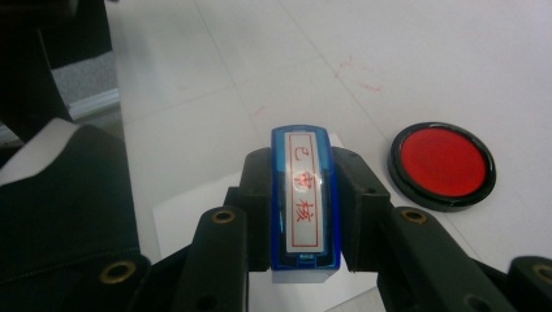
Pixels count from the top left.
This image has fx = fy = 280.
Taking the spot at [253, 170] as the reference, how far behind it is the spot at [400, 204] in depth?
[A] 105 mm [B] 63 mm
[A]
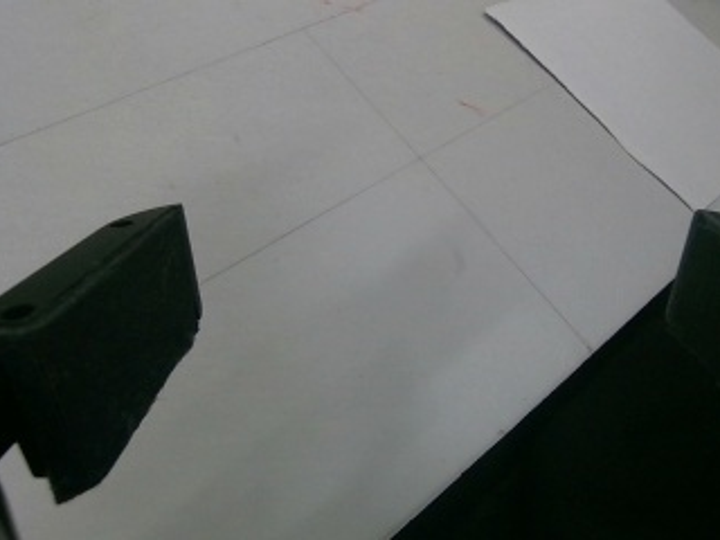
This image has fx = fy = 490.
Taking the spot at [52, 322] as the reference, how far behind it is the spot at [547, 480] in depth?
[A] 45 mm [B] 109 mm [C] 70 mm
[B]
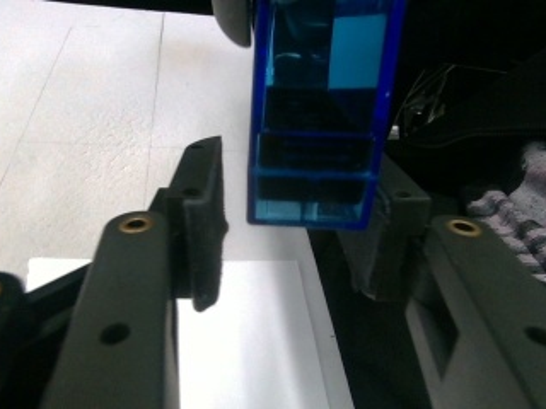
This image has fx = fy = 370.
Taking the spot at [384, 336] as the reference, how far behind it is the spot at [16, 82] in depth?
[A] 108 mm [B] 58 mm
[B]
